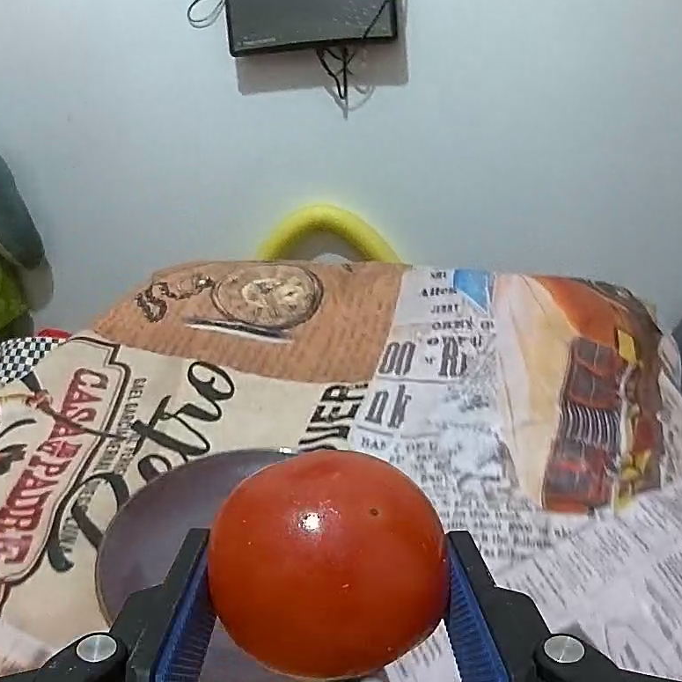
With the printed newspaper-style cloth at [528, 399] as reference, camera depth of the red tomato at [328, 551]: closer.
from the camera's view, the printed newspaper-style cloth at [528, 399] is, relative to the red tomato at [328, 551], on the right.
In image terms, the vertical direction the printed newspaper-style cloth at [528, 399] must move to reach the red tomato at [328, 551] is down.
